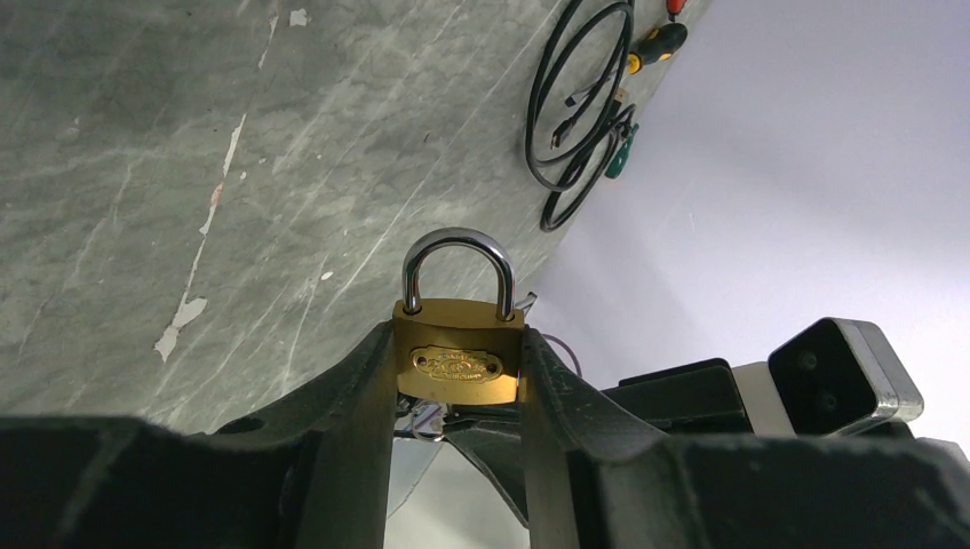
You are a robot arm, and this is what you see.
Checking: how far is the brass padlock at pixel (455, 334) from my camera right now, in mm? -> 135 mm
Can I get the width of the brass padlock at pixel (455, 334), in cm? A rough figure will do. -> 4 cm
